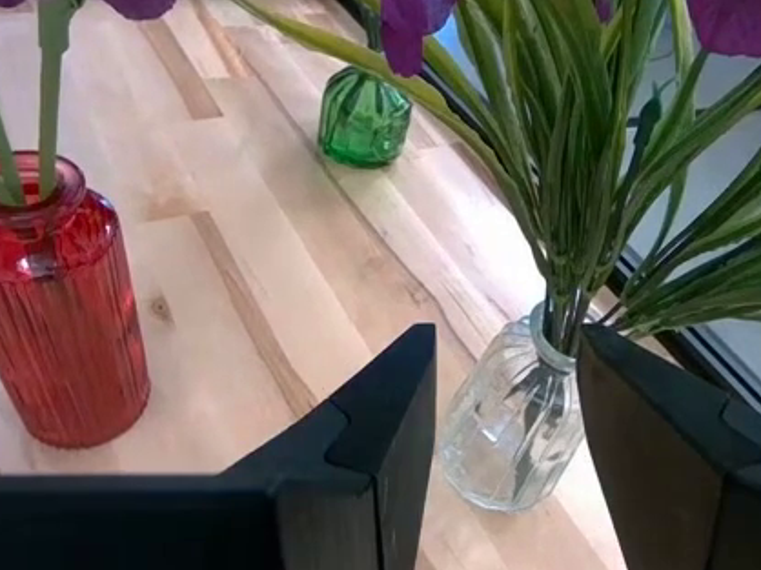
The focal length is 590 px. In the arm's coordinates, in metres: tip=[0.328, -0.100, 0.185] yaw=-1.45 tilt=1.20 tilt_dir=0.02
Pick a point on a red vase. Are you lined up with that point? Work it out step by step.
Red vase: at (37, 261)
Going straight down, the gripper lands: below the picture
Offset right in the picture ≈ -0.139 m
Offset up in the picture ≈ 0.075 m
Picture right, in the arm's axes = (cos(yaw), sin(yaw)) = (cos(-1.45), sin(-1.45)) = (0.121, -0.993)
Picture up, in the arm's axes = (-sin(yaw), cos(yaw)) = (0.993, 0.121)
Move = offset right * picture right + offset up * picture up = -0.139 * (0.121, -0.993) + 0.075 * (0.993, 0.121) = (0.058, 0.147) m
Target = tip + move = (0.328, -0.100) + (0.058, 0.147) = (0.386, 0.047) m
Distance to move = sqrt(0.058^2 + 0.147^2) = 0.158 m
Lined up (within 0.02 m)? 0.158 >= 0.02, so no
